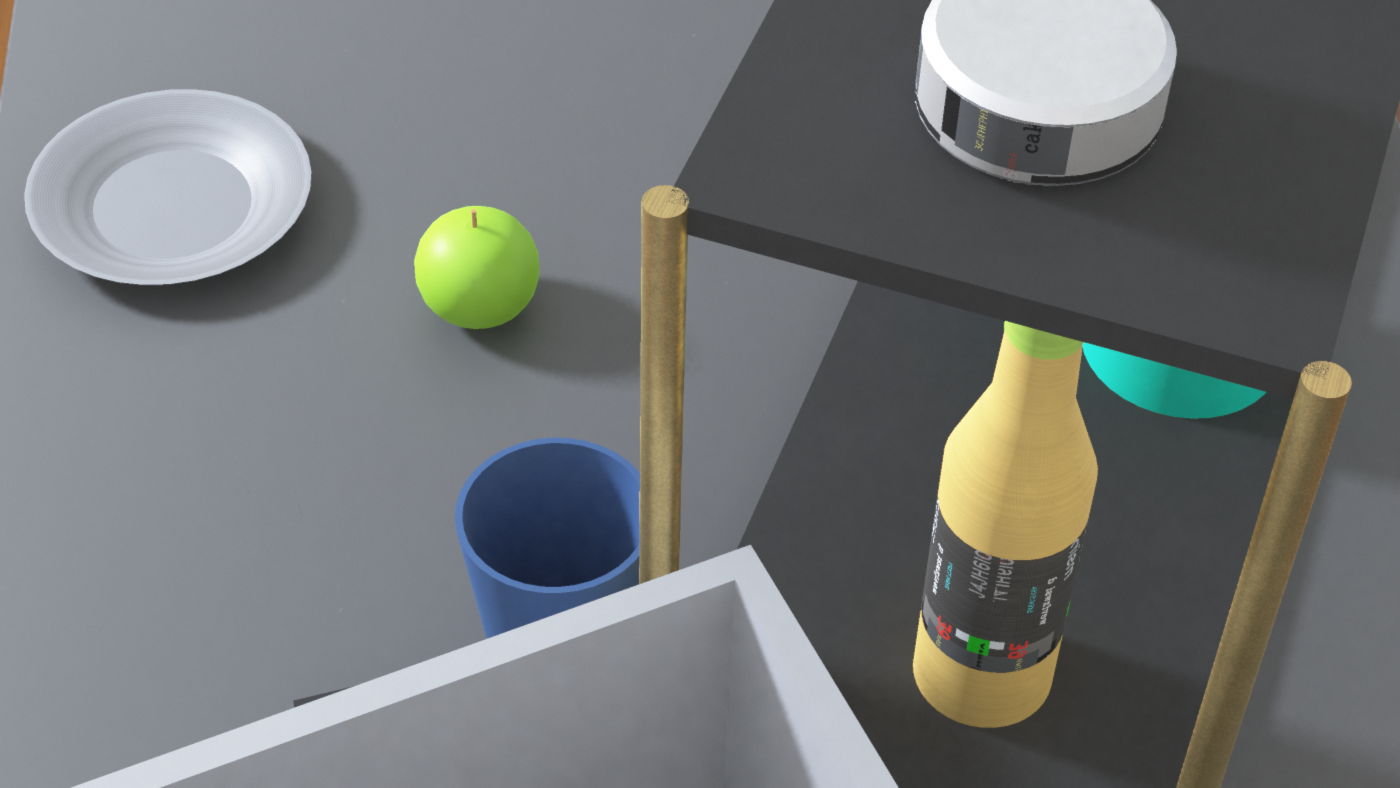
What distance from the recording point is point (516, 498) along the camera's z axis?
1.05 m

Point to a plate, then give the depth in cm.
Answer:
(167,186), 127.2 cm

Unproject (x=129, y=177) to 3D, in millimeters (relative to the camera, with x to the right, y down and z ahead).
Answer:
(-293, -111, 1276)

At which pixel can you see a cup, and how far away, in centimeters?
(548, 530), 106.6 centimeters

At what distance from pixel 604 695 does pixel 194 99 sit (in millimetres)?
516

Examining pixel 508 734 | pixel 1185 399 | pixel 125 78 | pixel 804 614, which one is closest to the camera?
pixel 508 734

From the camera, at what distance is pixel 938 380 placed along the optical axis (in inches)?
46.58

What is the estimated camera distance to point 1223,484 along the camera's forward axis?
45.04 inches

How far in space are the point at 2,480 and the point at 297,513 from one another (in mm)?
138

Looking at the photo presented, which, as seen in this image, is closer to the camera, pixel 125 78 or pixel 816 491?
pixel 816 491

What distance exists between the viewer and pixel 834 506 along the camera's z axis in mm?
1130

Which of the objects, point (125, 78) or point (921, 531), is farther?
point (125, 78)

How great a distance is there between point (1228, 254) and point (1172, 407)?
365 millimetres

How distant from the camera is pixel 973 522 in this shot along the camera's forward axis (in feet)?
3.15

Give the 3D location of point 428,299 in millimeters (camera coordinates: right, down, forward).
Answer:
(-130, -45, 1192)

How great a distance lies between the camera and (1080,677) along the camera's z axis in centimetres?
107.0

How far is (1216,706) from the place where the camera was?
89.5 cm

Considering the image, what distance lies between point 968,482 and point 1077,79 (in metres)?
0.20

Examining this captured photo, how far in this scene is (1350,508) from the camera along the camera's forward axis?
1.15 m
